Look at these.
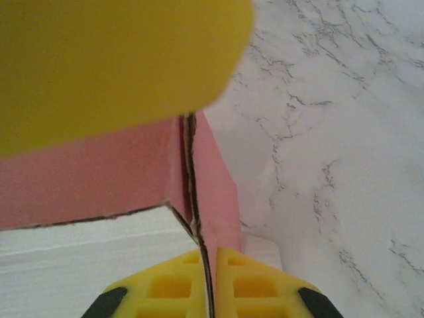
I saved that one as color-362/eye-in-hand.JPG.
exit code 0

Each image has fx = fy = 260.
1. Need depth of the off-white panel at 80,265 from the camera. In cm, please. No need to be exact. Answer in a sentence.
Seen from the camera, the off-white panel at 80,265 lies at a depth of 18 cm.
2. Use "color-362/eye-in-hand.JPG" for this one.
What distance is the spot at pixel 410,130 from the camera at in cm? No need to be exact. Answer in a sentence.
The distance between the lens and the spot at pixel 410,130 is 16 cm.
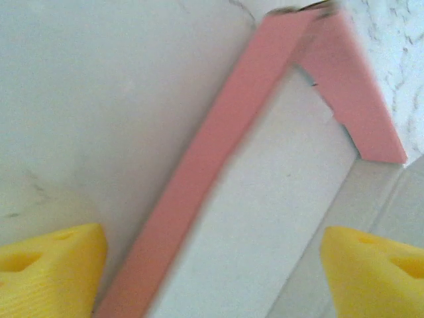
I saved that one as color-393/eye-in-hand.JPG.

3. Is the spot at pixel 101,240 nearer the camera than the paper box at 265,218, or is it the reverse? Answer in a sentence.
In the comparison between the spot at pixel 101,240 and the paper box at 265,218, the closer to the camera is the spot at pixel 101,240.
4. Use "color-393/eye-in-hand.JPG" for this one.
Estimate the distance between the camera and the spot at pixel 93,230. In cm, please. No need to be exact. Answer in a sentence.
The camera is separated from the spot at pixel 93,230 by 9 cm.
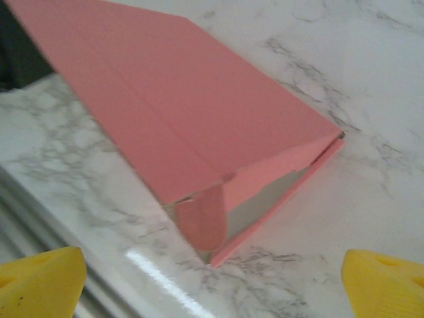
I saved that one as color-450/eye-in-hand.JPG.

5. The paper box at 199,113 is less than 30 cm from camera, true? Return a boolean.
true
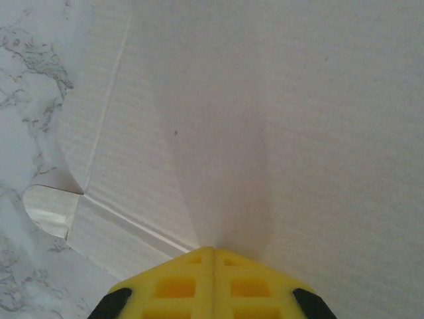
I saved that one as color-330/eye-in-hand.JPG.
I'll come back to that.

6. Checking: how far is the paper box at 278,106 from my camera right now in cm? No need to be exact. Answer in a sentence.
The paper box at 278,106 sits 9 cm from the camera.
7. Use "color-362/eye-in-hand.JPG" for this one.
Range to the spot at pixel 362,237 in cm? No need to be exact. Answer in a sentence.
The camera's distance to the spot at pixel 362,237 comes out to 15 cm.
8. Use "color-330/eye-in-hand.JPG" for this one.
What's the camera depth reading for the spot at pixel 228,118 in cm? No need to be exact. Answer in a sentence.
The camera is separated from the spot at pixel 228,118 by 10 cm.
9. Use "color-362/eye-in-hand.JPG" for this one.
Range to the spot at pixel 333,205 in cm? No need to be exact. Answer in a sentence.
The spot at pixel 333,205 is at a depth of 16 cm.
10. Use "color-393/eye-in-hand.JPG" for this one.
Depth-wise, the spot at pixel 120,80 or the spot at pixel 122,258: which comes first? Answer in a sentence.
Weighing the spot at pixel 120,80 against the spot at pixel 122,258 for camera distance, the nearer is the spot at pixel 120,80.
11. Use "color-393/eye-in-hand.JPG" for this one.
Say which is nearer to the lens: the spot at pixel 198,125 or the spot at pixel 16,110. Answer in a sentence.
Between the spot at pixel 198,125 and the spot at pixel 16,110, the lens is nearest to the spot at pixel 16,110.
